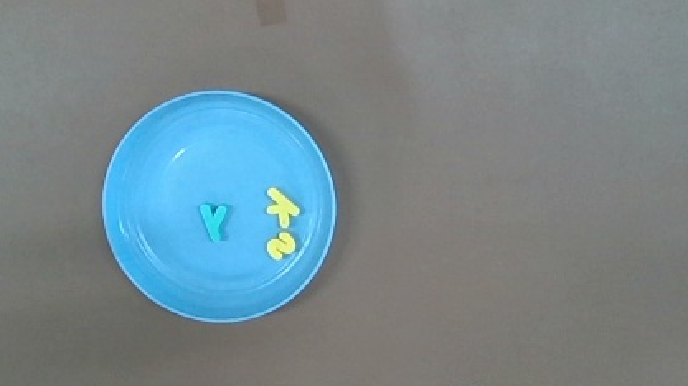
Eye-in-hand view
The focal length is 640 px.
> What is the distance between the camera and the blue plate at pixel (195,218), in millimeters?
559 millimeters, roughly.
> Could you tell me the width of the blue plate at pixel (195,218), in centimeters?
My estimate is 19.8 centimeters.
